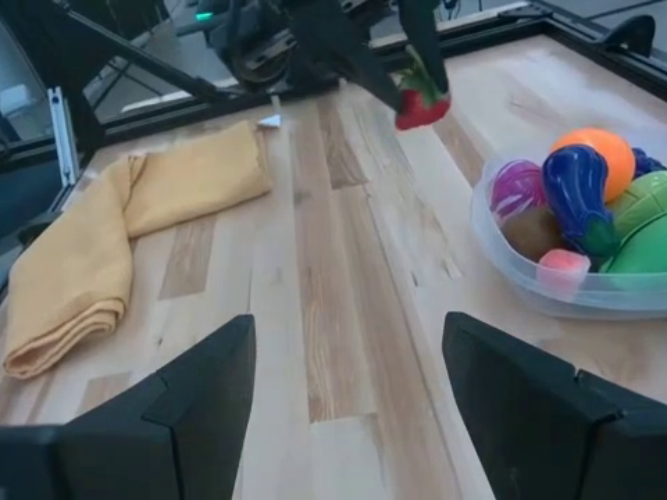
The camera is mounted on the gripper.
Compute the depth of the spot at [142, 210] in camera coordinates. [cm] Round it. Don't use digits.
Answer:
Fifty-one centimetres.
hey which is further back, the spot at [286, 235] or the spot at [580, 264]
Answer:
The spot at [286, 235].
what depth is the spot at [199, 184] at
[cm] Round it. Don't use digits.
Answer:
Fifty-three centimetres.
